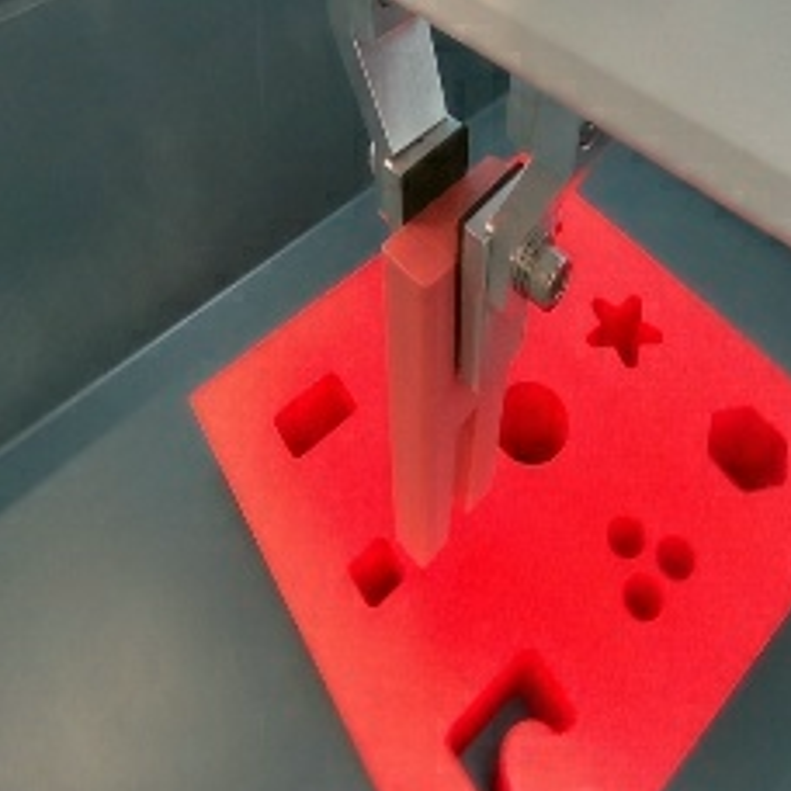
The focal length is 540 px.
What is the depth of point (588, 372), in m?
0.259
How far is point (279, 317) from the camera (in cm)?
35.5
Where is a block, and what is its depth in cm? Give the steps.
Location: (660, 501)
Edge pixels: (337, 704), (693, 296)
Size in pixels = sqrt((693 - 337)**2 + (704 - 296)**2) = 541 px
Actual size ~ 22.6 cm
Distance = focal length * actual size / size in pixels = 540 * 22.6 / 541 = 22.6 cm
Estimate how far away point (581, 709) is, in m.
0.195
